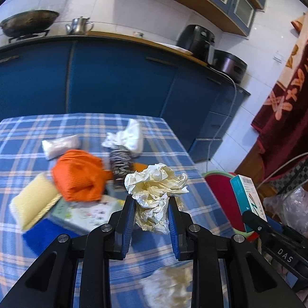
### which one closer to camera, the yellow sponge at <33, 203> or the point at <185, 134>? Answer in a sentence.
Measured from the camera, the closer of the yellow sponge at <33, 203> and the point at <185, 134> is the yellow sponge at <33, 203>.

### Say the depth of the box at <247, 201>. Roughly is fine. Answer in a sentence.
Judging by eye, the box at <247, 201> is 17 centimeters from the camera.

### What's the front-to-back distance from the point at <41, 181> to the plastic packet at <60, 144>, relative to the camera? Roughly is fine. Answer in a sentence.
Relative to the camera, the plastic packet at <60, 144> is deeper than the point at <41, 181> by 7 centimeters.

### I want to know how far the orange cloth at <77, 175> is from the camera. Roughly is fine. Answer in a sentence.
From the lens, the orange cloth at <77, 175> is about 15 centimeters away.

